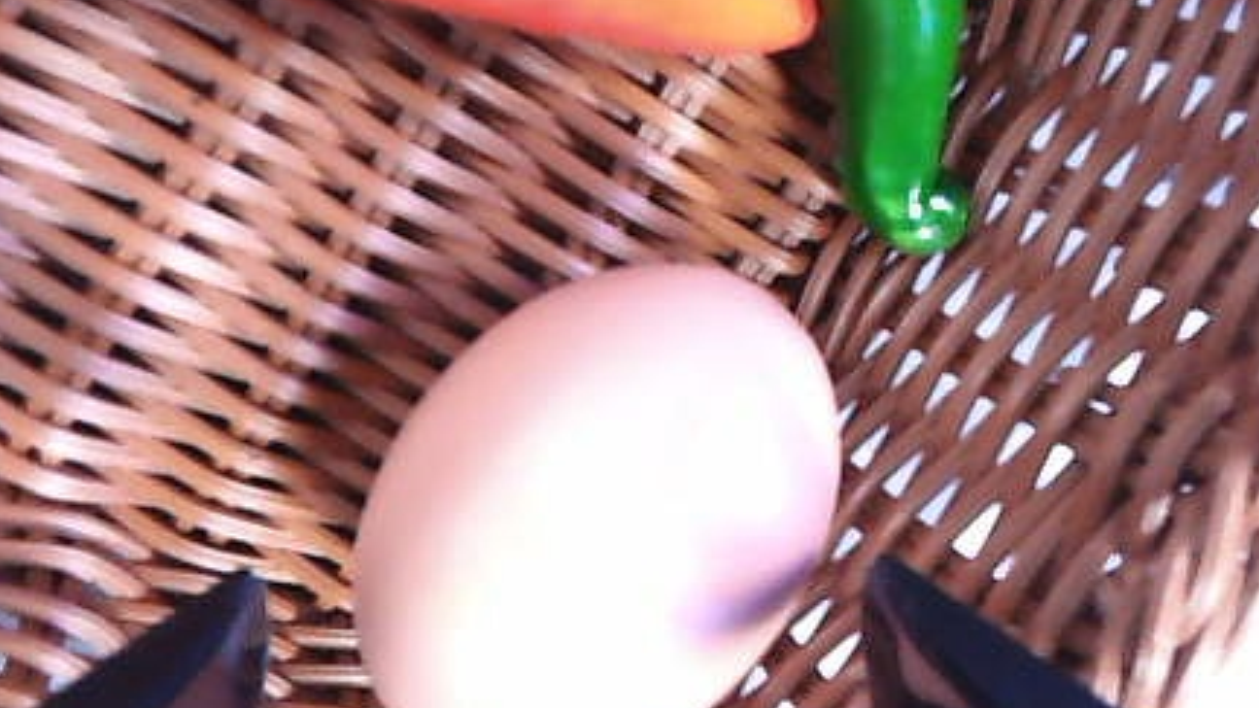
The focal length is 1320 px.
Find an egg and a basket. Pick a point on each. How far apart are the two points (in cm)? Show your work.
Egg: at (595, 520), depth: about 12.6 cm
Basket: at (59, 243), depth: about 14.6 cm
Difference in the image plane: about 6.5 cm
Depth difference = 14.6 - 12.6 = 2.0 cm
Straight-line distance = sqrt(difference in the image plane^2 + depth difference^2) = sqrt(6.5^2 + 2.0^2) = 6.8 cm
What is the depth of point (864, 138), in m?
0.142
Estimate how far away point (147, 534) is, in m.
0.160
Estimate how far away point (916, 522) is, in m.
0.144
